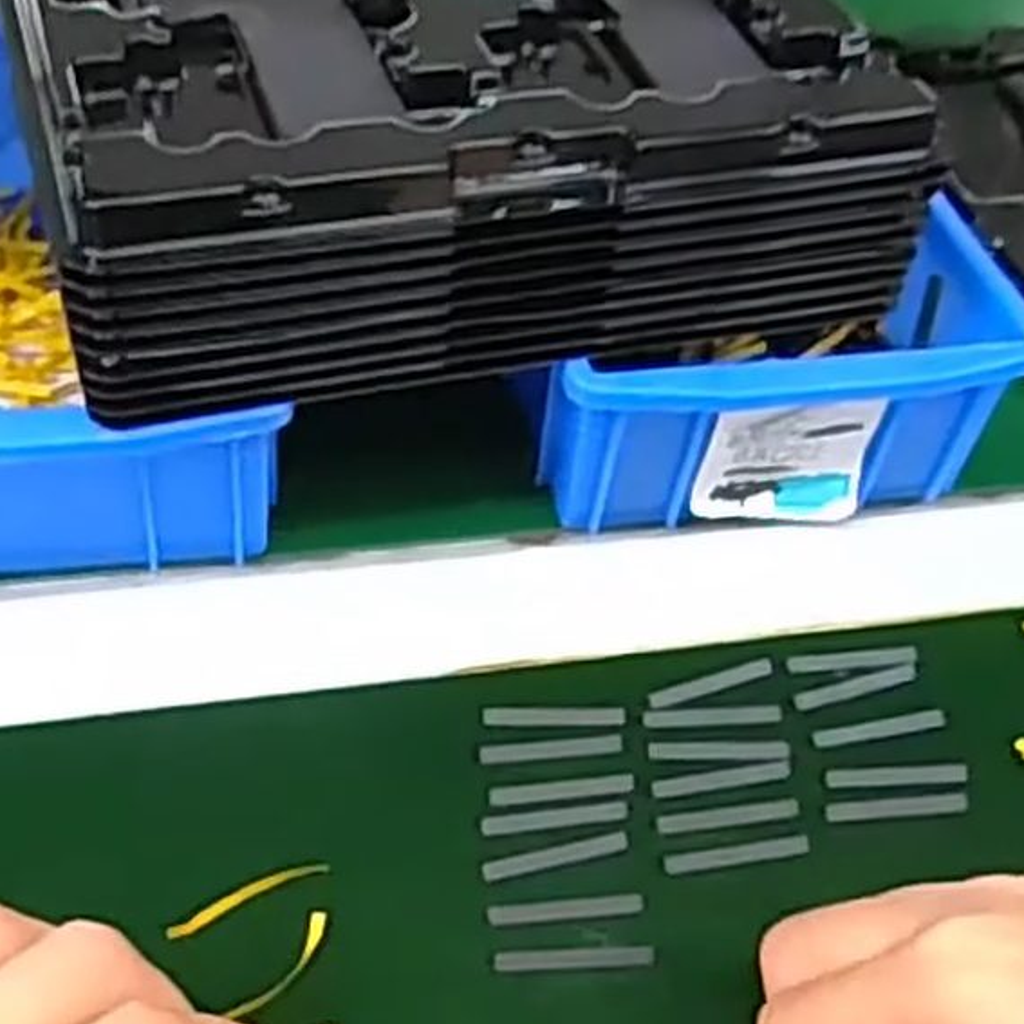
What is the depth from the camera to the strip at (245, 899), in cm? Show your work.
Edge pixels: (164, 936), (321, 862)
Physical span across the line of sight ≈ 3.9 cm
Apparent span = √((321 − 164)² + (936 − 862)²) = 174 px
Focal length ≈ 1390 px
Distance = focal length × physical span ÷ apparent span = 1390 × 3.9 ÷ 174 = 31.2 cm
